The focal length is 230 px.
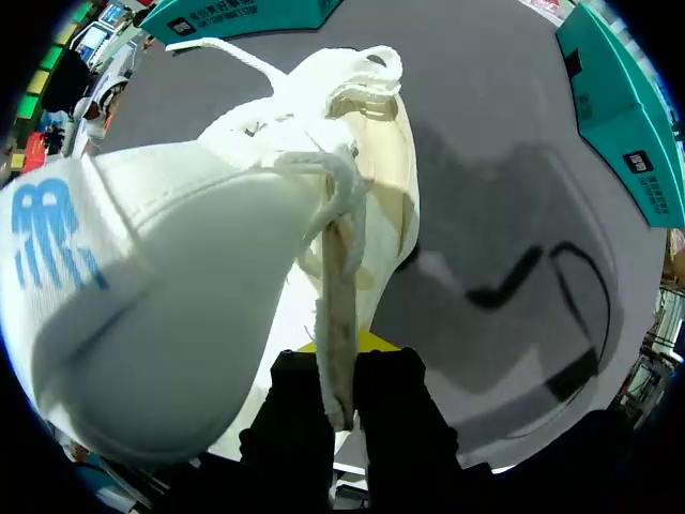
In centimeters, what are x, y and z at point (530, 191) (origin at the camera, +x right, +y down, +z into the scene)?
(20.5, -6.2, 18.3)

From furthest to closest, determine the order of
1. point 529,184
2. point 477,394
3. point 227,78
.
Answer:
point 227,78 → point 477,394 → point 529,184

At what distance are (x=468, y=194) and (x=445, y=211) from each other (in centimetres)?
3.1

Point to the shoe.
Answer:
(162, 300)

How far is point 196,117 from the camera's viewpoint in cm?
24.0

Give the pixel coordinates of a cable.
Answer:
(608, 303)

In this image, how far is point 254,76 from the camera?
222 millimetres

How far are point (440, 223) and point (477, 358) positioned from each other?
0.163 meters

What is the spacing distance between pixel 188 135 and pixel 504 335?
1.608ft

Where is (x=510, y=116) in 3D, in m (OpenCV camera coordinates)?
(0.192, -0.152, 0.178)

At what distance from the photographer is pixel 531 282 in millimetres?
190

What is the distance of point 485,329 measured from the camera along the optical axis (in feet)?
0.667

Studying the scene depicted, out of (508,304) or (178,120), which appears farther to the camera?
(178,120)

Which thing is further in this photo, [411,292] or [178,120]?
[178,120]

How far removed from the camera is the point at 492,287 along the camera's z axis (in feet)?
0.653

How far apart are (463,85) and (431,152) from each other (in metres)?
0.107

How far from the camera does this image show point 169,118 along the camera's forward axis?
25.0 cm

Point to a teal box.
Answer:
(625, 108)

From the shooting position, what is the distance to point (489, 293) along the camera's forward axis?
200 millimetres

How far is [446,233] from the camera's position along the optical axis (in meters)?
0.204

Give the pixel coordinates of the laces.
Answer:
(343, 182)
